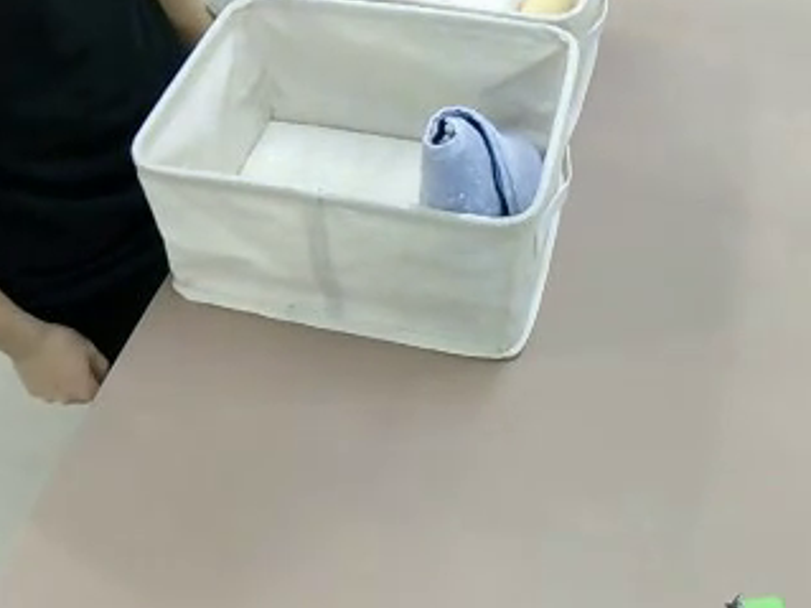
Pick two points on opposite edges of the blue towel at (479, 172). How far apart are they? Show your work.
Actual size: about 6.1 cm
Edges: (473, 216), (488, 120)
Apparent size = sqrt((488 - 473)^2 + (216 - 120)^2) = 97 px
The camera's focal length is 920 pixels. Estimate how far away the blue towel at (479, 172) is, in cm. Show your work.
Depth = focal length * actual size / apparent size = 920 * 6.1 / 97 = 57.9 cm
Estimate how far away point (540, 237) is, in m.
0.61
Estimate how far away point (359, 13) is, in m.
0.69
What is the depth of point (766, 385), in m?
0.64
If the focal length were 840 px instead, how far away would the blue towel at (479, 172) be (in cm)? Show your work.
Depth = focal length * actual size / apparent size = 840 * 6.1 / 97 = 52.8 cm
